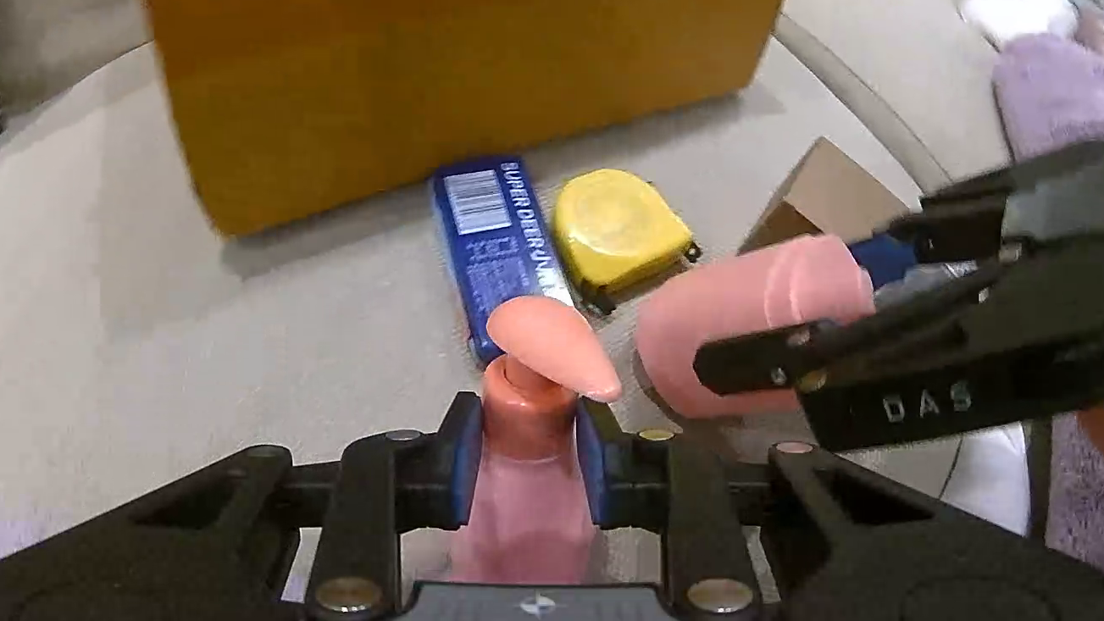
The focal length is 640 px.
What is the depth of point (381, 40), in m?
0.21
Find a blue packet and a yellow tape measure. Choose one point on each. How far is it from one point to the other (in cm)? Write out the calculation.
Blue packet: at (505, 250), depth: about 24.6 cm
Yellow tape measure: at (619, 233), depth: about 25.5 cm
Gap across the image: about 4.6 cm
Depth gap = 25.5 - 24.6 = 0.9 cm
Total distance = sqrt(gap across the image^2 + depth gap^2) = sqrt(4.6^2 + 0.9^2) = 4.7 cm
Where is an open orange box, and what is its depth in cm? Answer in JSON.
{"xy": [467, 17], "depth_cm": 21.7}
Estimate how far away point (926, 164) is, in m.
0.36
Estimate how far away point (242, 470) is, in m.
0.09
